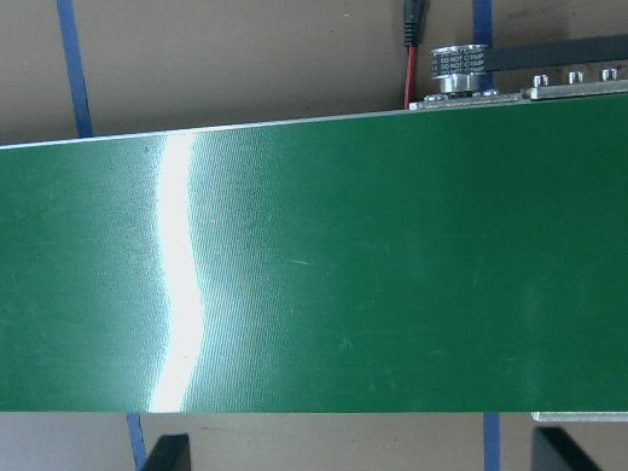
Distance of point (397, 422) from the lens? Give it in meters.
0.362 m
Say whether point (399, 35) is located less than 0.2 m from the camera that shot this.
no
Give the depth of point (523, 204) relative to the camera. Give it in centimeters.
25.0 cm
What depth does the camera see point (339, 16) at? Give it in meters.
0.310 m
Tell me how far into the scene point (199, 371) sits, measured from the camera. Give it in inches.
11.7 in
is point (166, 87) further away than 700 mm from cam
no
